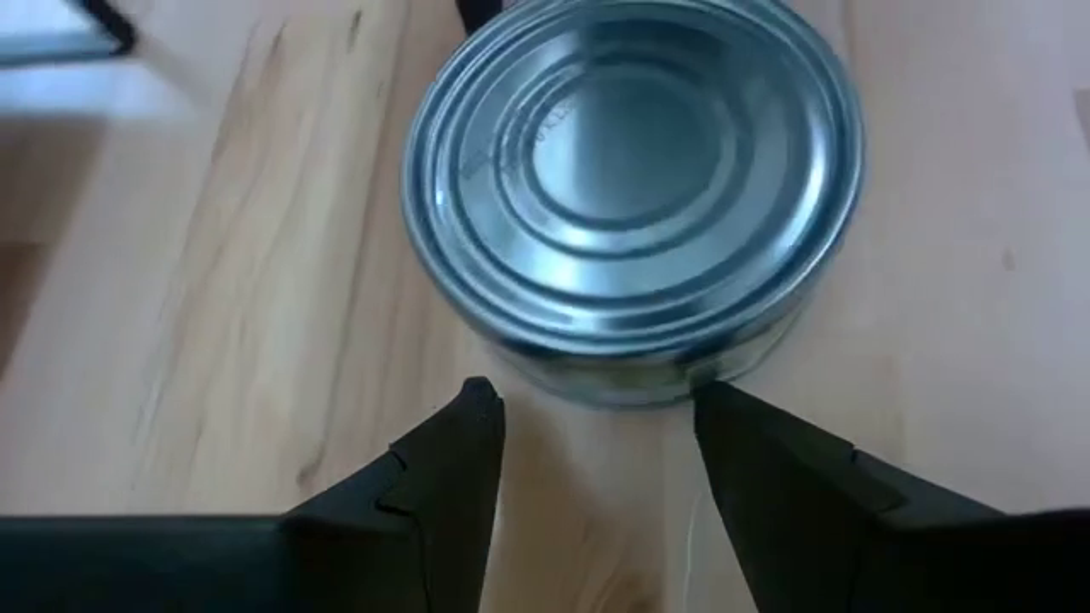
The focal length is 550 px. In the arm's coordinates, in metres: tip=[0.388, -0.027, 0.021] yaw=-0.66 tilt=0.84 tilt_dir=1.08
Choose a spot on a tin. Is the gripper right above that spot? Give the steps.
Tin: pixel (631, 172)
Going straight down, the gripper lands at: (600, 408)
Offset right in the picture ≈ 0.009 m
Offset up in the picture ≈ 0.029 m
Picture right, in the arm's axes = (cos(yaw), sin(yaw)) = (cos(-0.66), sin(-0.66)) = (0.790, -0.613)
Picture up, in the arm's axes = (-sin(yaw), cos(yaw)) = (0.613, 0.790)
Move = offset right × picture right + offset up × picture up = 0.009 × (0.790, -0.613) + 0.029 × (0.613, 0.790) = (0.025, 0.017) m
New position = tip + move = (0.388, -0.027) + (0.025, 0.017) = (0.413, -0.010) m
Length of the move = √(0.025² + 0.017²) = 0.030 m
Lined up (within 0.02 m)? 0.030 ≥ 0.02, so no
